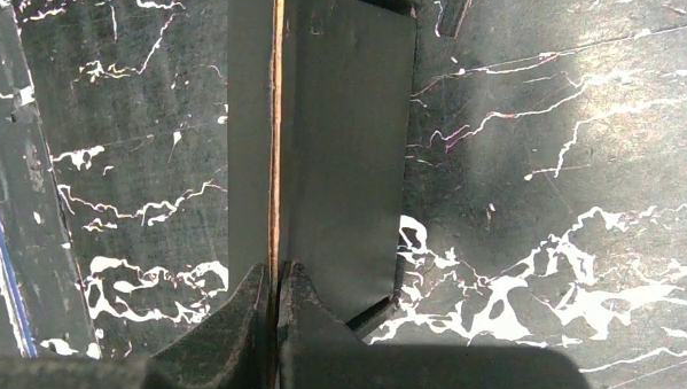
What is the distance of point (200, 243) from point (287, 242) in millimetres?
132

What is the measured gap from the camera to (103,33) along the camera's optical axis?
0.833ft

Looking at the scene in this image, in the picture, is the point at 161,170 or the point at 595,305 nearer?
the point at 595,305

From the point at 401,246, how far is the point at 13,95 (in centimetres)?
25.1

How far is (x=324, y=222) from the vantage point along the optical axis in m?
0.160

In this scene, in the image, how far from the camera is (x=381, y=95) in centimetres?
18.2

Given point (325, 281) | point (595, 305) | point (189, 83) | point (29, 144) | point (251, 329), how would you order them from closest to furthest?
point (251, 329)
point (325, 281)
point (595, 305)
point (189, 83)
point (29, 144)

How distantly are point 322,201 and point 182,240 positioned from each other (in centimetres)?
13.2

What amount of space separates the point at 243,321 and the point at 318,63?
0.081 meters

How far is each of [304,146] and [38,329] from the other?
28.4 centimetres

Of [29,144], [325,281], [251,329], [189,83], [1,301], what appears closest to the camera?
[251,329]

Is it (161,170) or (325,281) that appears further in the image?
(161,170)

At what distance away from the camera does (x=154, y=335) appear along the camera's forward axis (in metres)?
0.280

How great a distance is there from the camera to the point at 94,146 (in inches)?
10.63

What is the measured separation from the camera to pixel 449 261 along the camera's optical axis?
0.697ft

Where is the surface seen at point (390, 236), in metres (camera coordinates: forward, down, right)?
(0.210, 0.018, 0.019)

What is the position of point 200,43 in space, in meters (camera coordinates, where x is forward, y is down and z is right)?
(0.235, -0.072, -0.069)

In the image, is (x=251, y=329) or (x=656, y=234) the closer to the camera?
(x=251, y=329)

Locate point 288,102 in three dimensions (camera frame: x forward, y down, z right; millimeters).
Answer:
(131, -24, -15)

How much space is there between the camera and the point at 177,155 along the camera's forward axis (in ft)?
0.823

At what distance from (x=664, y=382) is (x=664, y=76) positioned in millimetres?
112

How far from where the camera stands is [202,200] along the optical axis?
25.1cm

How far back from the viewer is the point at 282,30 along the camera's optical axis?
12.6cm
